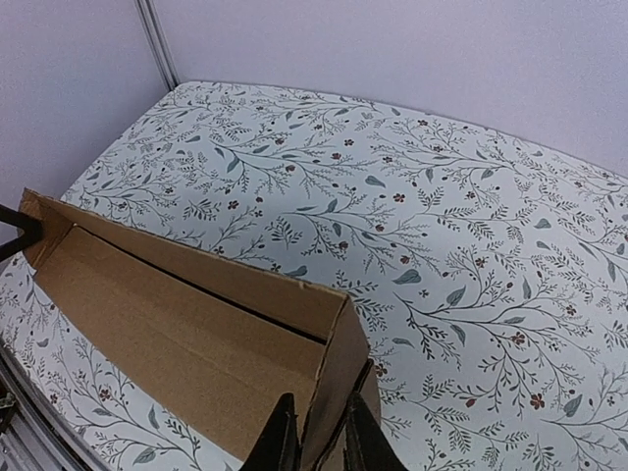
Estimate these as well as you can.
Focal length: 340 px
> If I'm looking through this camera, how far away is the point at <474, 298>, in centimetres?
It's roughly 35.2cm from the lens.
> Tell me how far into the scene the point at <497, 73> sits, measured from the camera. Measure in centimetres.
Estimated at 45.2cm.
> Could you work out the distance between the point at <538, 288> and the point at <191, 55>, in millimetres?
The distance is about 838mm.
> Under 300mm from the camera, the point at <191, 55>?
no
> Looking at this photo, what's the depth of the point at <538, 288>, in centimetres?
34.6cm.
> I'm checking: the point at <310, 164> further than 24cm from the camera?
yes
